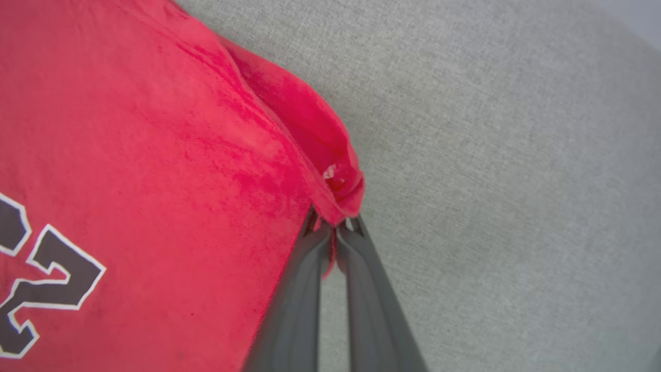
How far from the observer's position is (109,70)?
132mm

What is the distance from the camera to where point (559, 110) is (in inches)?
6.21

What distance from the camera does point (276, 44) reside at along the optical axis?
13.9cm

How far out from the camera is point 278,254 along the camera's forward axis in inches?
5.71

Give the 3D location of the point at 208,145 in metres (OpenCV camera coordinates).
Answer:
(-0.066, -0.020, 0.139)

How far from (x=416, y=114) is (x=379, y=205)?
0.189 feet

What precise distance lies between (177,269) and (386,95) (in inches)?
6.19

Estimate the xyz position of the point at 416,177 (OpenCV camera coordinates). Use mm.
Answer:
(53, -3, 151)

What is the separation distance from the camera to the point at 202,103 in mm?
137

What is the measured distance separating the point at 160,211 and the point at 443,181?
16.6 centimetres

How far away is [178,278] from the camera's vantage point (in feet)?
0.47

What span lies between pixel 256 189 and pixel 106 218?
0.287 ft

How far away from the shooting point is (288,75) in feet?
0.44

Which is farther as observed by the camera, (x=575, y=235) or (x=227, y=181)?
(x=575, y=235)

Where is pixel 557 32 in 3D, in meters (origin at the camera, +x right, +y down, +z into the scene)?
(0.151, -0.098, 0.157)

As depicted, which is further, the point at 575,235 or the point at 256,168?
the point at 575,235

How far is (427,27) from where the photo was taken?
147 millimetres

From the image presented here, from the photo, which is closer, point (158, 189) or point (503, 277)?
point (158, 189)

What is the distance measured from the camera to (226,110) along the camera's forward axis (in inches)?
5.43

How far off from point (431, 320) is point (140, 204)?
0.19 meters

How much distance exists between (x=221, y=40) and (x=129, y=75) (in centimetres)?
5.4
